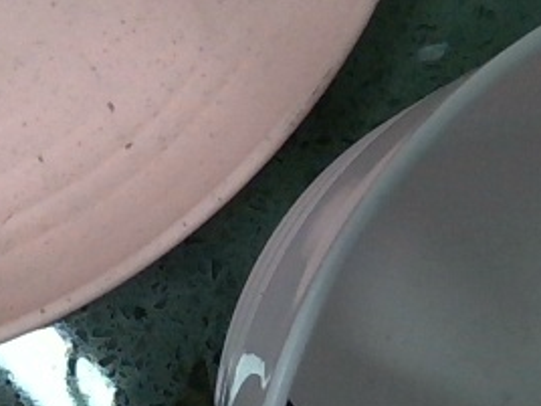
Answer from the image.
lens-to-point at (451, 67) distance (cm) ... 16
3D distance between the point at (451, 67) and the point at (168, 398) (cm) ... 8
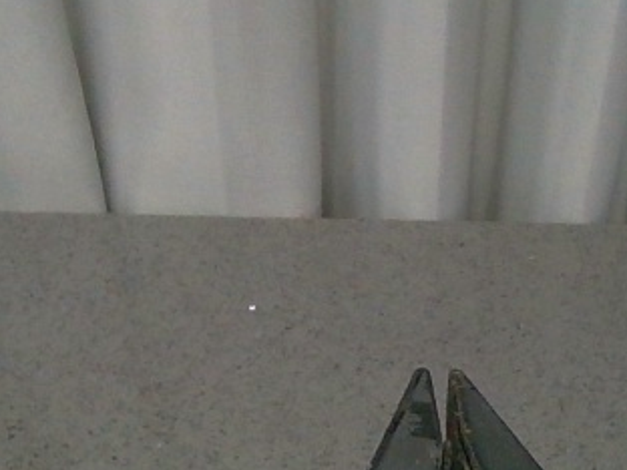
lens-to-point at (129, 207) distance (cm) ... 67
3D distance between the point at (455, 424) and the point at (388, 240) (cm) ... 53
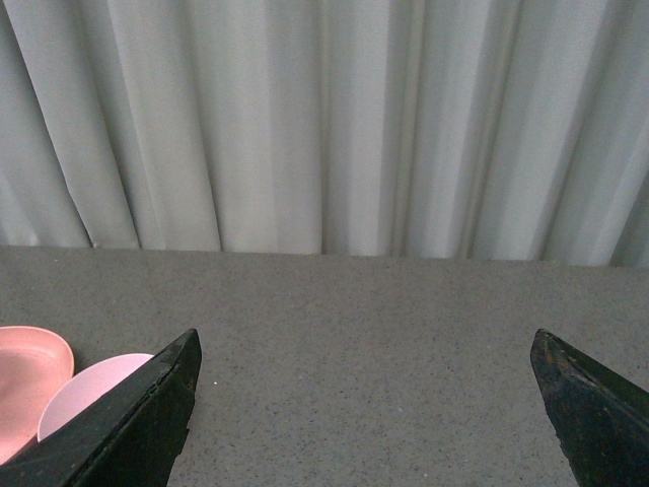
lens-to-point at (479, 465) distance (cm) ... 37
3D distance between the point at (573, 454) and the point at (424, 431) (cm) ... 34
